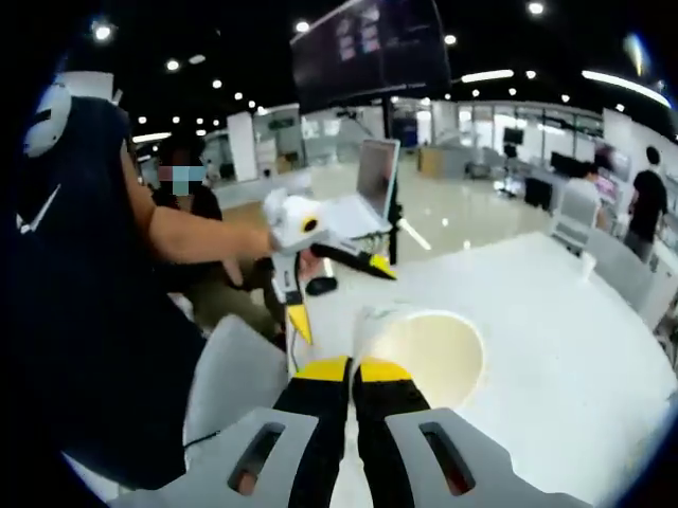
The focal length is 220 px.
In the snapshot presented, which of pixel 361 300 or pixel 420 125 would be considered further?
pixel 420 125

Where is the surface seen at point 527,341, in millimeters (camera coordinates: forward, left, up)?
(396, -434, -205)

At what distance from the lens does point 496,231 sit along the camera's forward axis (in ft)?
8.88

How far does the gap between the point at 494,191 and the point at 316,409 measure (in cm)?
513.0

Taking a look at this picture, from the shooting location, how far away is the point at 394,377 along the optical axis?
8.7 cm

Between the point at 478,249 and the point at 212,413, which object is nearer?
the point at 212,413

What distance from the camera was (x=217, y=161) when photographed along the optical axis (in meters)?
4.60

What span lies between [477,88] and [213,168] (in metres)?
6.62

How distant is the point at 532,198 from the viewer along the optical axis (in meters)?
3.03

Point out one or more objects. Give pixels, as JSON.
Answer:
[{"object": "held paper cup", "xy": [428, 354]}]

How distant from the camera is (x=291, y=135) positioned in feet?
15.36

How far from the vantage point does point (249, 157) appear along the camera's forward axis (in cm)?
459.2

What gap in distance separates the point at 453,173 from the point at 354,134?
8.161 feet

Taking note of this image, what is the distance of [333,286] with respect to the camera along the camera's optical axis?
64.8 cm

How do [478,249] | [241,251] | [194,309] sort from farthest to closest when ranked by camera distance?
[194,309]
[478,249]
[241,251]

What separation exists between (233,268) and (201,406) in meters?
0.92

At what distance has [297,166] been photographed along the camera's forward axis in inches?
203.70

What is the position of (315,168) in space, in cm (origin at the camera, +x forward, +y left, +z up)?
(518.6, 84.8, 218.6)
